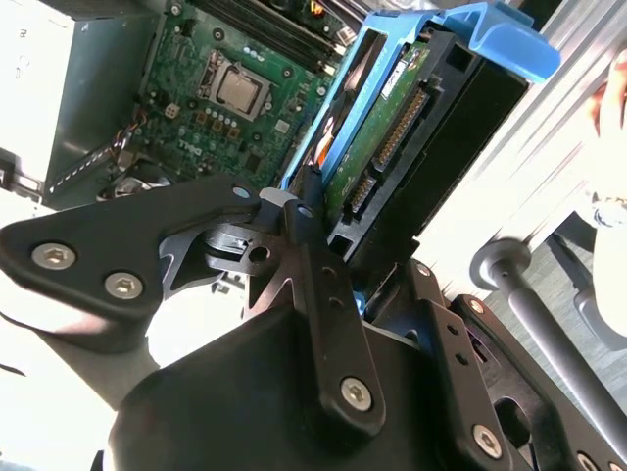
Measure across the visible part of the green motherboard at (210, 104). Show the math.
Real span ≈ 16.2 cm
Opposite edges: (149, 75), (293, 143)
Span in the image = sqrt((293 - 149)^2 + (143 - 75)^2) = 159 px
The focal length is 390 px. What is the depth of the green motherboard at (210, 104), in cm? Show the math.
Depth = focal length * real span / span in the image = 390 * 16.2 / 159 = 39.7 cm
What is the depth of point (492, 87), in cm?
9.9
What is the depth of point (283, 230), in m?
0.111
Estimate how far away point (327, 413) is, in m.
0.061
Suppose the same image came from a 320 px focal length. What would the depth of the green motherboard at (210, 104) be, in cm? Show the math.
Depth = focal length * real span / span in the image = 320 * 16.2 / 159 = 32.6 cm
